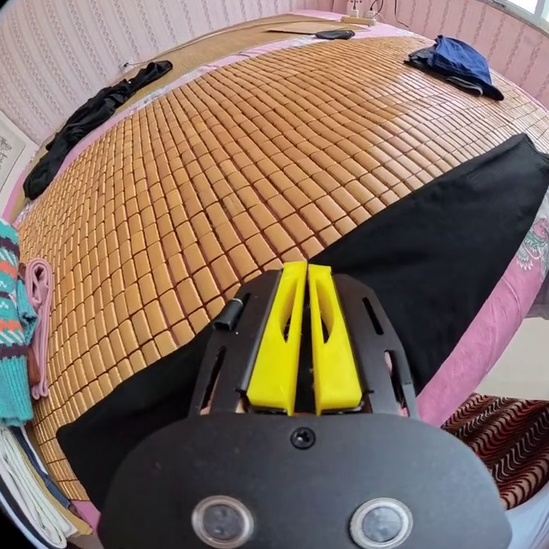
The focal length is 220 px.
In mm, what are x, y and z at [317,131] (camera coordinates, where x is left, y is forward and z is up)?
(-72, 361, 267)

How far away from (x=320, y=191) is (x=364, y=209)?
6.8 cm

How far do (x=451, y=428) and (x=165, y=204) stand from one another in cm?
83.8

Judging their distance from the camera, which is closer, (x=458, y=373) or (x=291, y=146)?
(x=458, y=373)

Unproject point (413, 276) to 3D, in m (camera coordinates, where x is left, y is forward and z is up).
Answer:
(-0.154, 0.217, -0.004)

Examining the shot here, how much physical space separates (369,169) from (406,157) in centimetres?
7.8

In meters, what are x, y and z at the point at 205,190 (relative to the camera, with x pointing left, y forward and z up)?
(0.116, 0.344, 0.134)

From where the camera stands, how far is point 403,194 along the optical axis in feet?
0.90

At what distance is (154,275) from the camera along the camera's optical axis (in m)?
0.30

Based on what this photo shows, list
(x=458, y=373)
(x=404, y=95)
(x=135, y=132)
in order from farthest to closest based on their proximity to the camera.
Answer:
(x=135, y=132)
(x=404, y=95)
(x=458, y=373)

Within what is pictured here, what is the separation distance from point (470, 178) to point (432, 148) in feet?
0.30

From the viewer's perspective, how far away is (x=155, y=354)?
0.26 meters

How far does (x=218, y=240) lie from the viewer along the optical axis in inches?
11.81

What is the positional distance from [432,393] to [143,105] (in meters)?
1.06

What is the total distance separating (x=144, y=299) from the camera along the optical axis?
0.934ft

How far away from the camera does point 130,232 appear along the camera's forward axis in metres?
0.34

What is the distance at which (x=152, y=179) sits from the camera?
1.269ft

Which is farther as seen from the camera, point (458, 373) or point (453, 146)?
point (453, 146)

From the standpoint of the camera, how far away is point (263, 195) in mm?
317

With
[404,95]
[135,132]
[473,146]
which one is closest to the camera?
[473,146]

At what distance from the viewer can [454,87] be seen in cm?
37.0

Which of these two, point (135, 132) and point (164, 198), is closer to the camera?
point (164, 198)

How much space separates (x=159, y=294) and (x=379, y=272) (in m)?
0.28
